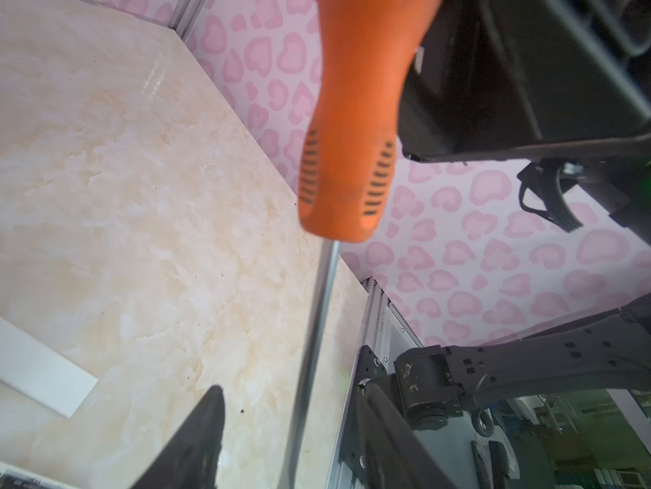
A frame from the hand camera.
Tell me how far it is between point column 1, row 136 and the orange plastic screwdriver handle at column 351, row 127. about 35.7 centimeters
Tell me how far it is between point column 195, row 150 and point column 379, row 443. about 45.7 centimeters
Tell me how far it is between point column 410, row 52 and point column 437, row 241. about 65.5 centimeters
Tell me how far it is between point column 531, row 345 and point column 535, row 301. about 37.4 centimeters
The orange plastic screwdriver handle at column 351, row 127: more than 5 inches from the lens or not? no
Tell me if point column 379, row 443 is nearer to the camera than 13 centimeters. yes
